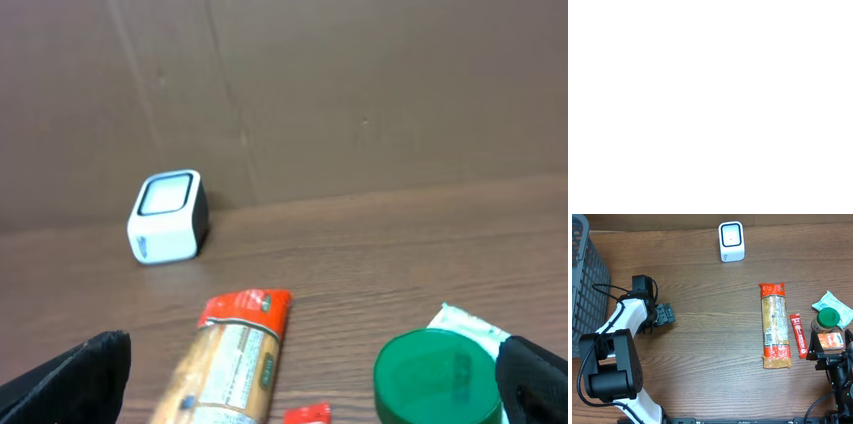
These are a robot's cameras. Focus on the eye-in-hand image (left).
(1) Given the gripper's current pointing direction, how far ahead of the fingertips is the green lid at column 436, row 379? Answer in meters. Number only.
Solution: 0.070
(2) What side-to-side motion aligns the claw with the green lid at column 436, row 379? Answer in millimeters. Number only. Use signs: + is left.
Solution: -62
